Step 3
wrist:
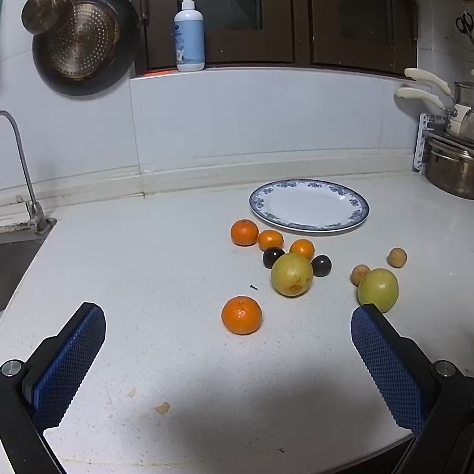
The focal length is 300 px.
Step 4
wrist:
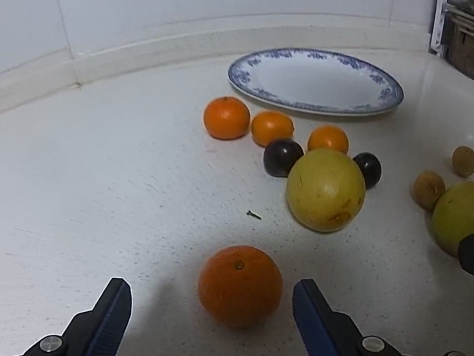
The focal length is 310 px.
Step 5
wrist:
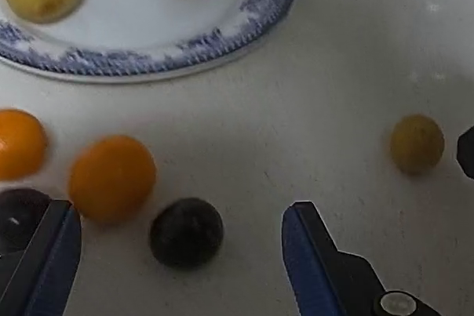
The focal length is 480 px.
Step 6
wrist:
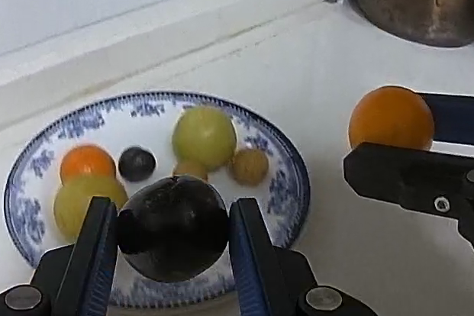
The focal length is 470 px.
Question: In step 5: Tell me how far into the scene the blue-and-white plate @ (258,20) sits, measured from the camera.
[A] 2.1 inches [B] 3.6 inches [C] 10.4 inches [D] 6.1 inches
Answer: C

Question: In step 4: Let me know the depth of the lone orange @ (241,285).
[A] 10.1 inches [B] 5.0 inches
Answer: B

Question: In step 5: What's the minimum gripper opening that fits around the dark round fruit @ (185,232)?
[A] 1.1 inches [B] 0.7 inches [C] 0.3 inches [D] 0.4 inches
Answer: A

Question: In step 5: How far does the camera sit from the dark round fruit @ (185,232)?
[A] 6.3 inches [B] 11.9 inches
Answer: A

